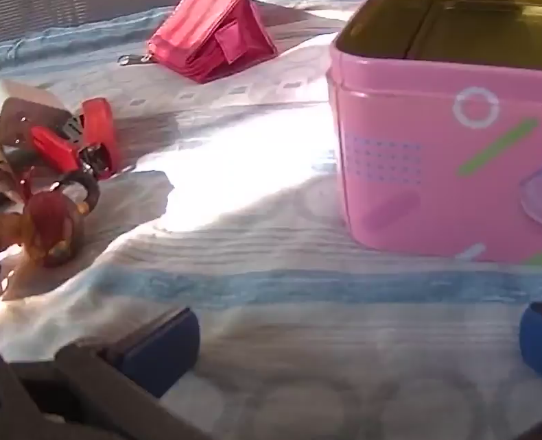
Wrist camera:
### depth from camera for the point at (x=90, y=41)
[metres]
It's 0.447 metres away.

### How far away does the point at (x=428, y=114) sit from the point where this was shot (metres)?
Approximately 0.139 metres.

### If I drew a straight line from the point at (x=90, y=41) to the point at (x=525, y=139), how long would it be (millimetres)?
Straight line: 426 millimetres.

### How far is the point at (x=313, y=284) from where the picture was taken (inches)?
Looks like 6.6 inches.

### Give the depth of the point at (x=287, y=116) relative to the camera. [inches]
The camera is 10.5 inches from the point at (x=287, y=116).

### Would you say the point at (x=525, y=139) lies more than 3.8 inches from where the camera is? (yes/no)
yes

